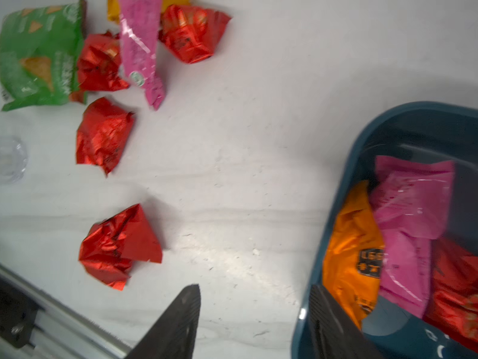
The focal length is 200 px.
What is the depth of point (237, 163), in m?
0.241
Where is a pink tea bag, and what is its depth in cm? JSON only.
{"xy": [140, 11], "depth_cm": 19.7}
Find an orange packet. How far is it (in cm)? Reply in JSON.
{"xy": [355, 250], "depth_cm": 16.0}
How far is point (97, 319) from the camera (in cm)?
27.6
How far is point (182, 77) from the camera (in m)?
0.255
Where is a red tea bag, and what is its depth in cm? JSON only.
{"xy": [106, 125], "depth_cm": 24.9}
